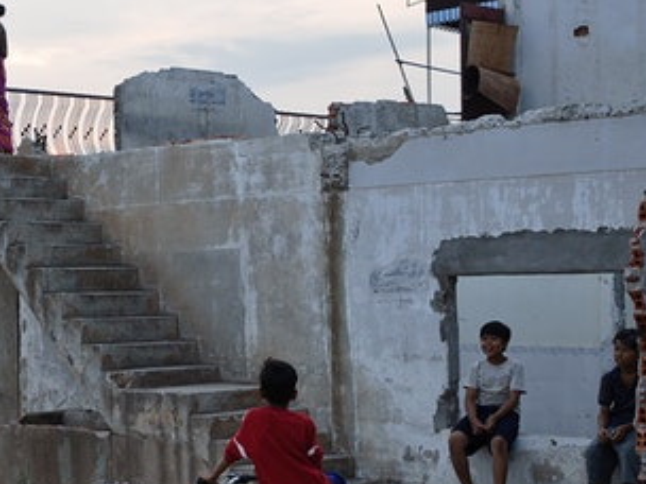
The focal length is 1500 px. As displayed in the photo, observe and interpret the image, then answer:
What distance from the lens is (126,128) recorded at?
1684cm

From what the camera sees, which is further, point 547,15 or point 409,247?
point 547,15

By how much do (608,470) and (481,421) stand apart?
1187mm

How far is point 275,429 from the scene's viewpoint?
7674 mm

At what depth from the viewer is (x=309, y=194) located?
42.6 ft

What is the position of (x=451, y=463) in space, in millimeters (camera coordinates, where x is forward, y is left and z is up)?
(11651, -963, -1689)

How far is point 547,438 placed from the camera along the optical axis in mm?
11146

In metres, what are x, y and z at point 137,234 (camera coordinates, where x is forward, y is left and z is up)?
(14.89, 1.85, 0.07)

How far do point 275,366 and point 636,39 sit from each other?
11.8 m

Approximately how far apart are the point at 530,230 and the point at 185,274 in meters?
4.19

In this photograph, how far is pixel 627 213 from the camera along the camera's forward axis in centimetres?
1068

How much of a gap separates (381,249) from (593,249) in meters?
2.03

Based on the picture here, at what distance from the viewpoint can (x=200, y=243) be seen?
46.3 ft

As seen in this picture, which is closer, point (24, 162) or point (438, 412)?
point (438, 412)

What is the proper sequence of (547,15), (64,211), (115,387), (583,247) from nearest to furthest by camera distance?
(583,247) → (115,387) → (64,211) → (547,15)

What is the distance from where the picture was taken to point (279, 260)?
1326 centimetres

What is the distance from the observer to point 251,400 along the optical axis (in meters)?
12.9

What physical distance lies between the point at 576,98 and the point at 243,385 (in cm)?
744

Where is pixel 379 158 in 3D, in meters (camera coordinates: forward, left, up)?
(12.39, -0.45, 0.68)

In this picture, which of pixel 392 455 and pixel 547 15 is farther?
pixel 547 15

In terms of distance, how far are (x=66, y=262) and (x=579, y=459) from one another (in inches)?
235

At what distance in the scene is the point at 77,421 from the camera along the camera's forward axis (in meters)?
13.9

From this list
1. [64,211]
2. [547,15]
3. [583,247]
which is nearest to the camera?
[583,247]
